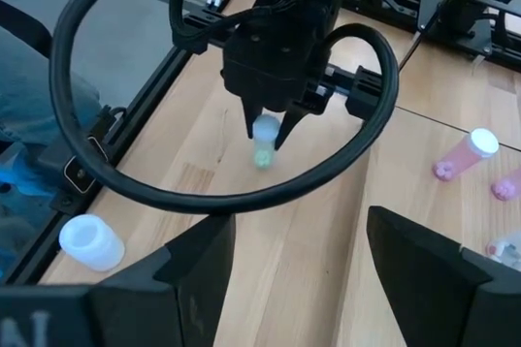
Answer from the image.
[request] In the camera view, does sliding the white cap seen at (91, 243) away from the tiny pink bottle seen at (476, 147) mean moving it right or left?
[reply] left
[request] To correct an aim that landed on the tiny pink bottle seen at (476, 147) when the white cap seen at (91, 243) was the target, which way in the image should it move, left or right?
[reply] left
